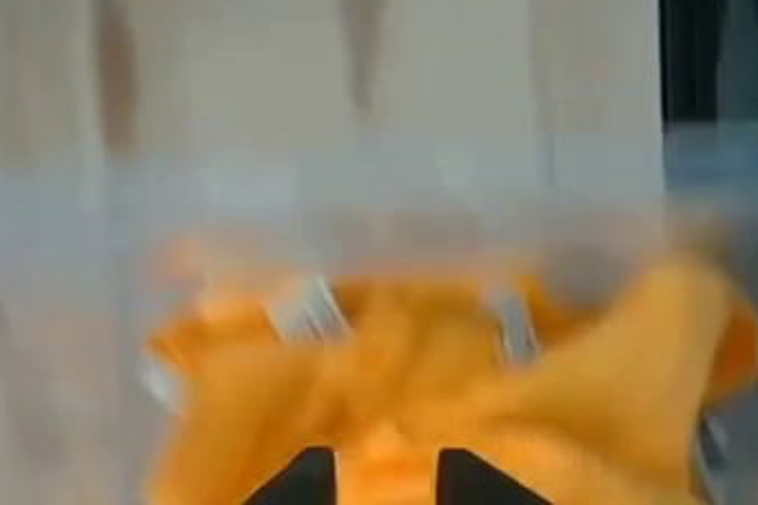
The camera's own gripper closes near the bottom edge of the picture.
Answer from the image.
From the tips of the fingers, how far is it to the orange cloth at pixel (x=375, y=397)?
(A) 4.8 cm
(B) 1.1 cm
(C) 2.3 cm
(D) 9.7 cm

D

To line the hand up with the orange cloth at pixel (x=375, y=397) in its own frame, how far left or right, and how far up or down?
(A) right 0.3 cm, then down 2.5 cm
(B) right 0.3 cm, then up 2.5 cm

A

